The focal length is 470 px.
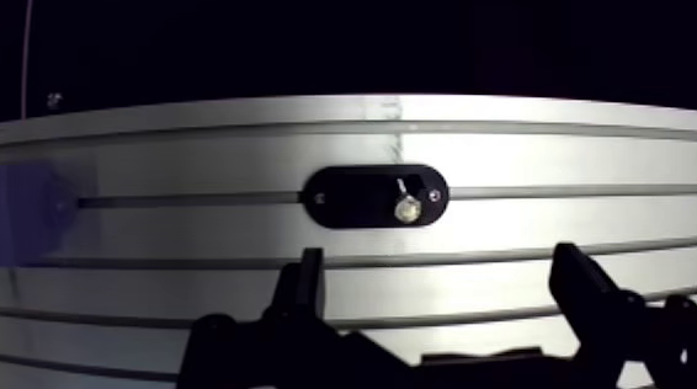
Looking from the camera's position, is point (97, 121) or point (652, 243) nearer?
point (97, 121)

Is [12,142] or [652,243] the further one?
[652,243]

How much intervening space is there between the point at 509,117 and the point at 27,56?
1.335ft

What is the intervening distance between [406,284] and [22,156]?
1.127 feet

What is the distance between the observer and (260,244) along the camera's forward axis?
349 millimetres

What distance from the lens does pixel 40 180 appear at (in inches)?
12.34

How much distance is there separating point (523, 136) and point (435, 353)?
0.610 feet

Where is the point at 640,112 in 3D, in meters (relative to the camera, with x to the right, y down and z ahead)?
(0.250, -0.072, 0.345)

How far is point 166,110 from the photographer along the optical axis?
338 mm

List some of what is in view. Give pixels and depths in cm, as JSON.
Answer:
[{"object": "blue block", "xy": [4, 209], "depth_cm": 27.1}, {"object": "black oval plate", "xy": [347, 198], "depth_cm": 33.6}, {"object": "slotted aluminium table", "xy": [539, 154], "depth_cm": 34.6}]

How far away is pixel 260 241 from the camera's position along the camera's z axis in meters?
0.348

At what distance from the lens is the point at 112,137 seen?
0.343 m

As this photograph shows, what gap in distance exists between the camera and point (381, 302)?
355 mm

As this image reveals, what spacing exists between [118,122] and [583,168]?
371mm

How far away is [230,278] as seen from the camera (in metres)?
0.351

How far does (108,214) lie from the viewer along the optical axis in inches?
13.52

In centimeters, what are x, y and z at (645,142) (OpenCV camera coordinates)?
(25.6, -4.6, 34.7)
